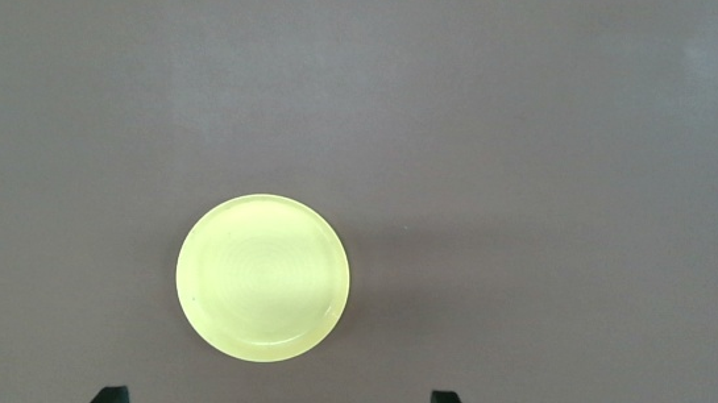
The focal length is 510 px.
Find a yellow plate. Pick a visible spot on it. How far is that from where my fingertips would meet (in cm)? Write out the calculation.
Where the fingertips would meet: at (284, 400), depth ~ 16.4 cm
Yellow plate: at (264, 271), depth ~ 55.9 cm
Ahead = object depth - fingertip depth = 55.9 - 16.4 = 39.5 cm
Right of the fingertips ~ -4.8 cm
Down from the fingertips ~ 0.2 cm
Straight-line distance = sqrt(ahead**2 + right**2 + down**2) = sqrt(39.5**2 + (-4.8)**2 + 0.2**2) = 39.8 cm
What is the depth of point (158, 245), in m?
0.558
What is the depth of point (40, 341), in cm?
57.2
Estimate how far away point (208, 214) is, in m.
0.540
